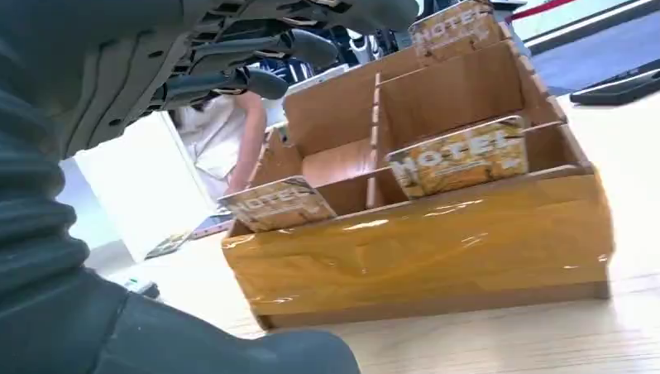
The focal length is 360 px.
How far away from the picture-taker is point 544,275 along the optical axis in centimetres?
16.7

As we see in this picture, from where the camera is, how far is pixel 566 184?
148 millimetres

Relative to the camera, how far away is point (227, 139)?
0.914 m

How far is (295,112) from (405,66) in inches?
3.98

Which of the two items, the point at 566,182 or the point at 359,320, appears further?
the point at 359,320

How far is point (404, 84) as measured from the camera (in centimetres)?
26.3

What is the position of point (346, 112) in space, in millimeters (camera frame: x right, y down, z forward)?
(14, -64, 307)

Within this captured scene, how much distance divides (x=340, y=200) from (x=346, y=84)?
12.7 cm

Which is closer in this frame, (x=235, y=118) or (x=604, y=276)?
(x=604, y=276)

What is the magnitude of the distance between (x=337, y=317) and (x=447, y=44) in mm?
192

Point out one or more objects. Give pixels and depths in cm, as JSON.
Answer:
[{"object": "taped box", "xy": [435, 238], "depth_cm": 17.3}]

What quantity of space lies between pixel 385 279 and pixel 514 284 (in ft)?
0.202

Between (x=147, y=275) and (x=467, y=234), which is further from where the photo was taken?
(x=147, y=275)

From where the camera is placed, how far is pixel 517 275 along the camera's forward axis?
170 mm

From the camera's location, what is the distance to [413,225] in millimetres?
173

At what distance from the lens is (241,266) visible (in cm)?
21.2

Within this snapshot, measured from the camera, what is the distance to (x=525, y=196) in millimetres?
154

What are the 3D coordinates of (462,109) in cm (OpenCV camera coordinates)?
(9.5, -5.6, 26.0)
